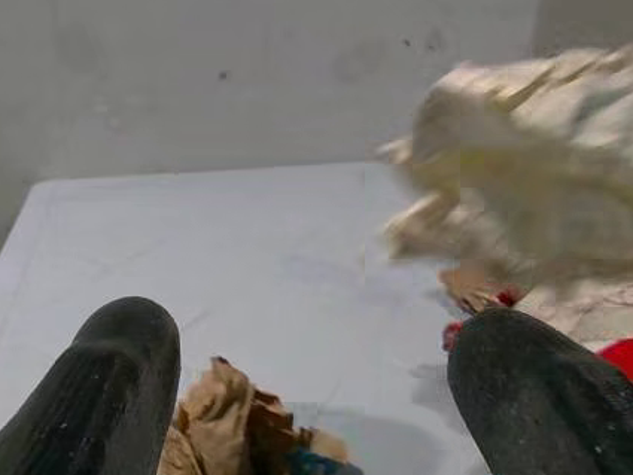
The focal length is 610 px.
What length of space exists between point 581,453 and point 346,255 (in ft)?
1.43

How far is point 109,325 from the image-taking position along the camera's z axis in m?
0.09

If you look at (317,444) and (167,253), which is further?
(167,253)

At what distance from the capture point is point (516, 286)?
0.734 feet

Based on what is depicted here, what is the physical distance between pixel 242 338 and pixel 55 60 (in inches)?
19.75

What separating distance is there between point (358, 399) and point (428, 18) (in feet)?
2.29

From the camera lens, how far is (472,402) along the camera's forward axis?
0.10 metres

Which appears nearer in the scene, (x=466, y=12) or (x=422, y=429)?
(x=422, y=429)

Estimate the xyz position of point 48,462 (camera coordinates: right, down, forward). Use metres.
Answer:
(-0.027, 0.023, 0.058)

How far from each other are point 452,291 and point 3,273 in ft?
1.11

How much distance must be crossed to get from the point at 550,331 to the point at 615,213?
12.4cm

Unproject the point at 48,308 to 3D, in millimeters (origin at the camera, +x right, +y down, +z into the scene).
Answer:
(-184, 49, 401)

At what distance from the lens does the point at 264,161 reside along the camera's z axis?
2.808 feet

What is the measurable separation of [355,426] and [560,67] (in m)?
0.18

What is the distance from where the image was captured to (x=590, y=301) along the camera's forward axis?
0.716 feet

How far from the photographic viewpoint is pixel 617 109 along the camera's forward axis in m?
0.19

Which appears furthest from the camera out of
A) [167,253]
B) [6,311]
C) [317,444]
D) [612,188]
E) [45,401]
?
[167,253]

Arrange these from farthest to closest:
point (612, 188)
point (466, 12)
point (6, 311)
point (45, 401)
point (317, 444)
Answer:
point (466, 12) > point (6, 311) > point (317, 444) > point (612, 188) > point (45, 401)

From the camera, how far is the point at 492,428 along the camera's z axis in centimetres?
9.1

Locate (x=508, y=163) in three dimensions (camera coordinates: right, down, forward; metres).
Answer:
(0.062, -0.024, 0.204)

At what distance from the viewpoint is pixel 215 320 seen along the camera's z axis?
1.281 ft

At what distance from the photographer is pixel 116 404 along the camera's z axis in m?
0.07

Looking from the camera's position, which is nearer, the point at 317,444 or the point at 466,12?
the point at 317,444
